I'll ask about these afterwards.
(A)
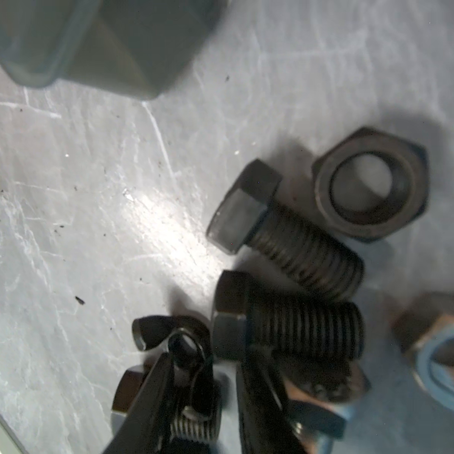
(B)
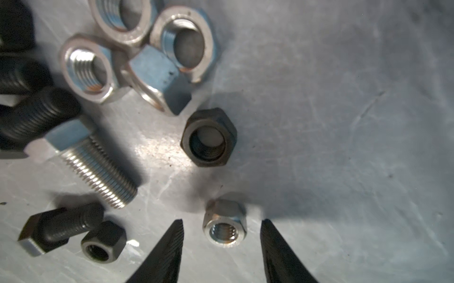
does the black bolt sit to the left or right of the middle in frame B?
left
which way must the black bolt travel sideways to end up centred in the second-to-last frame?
left
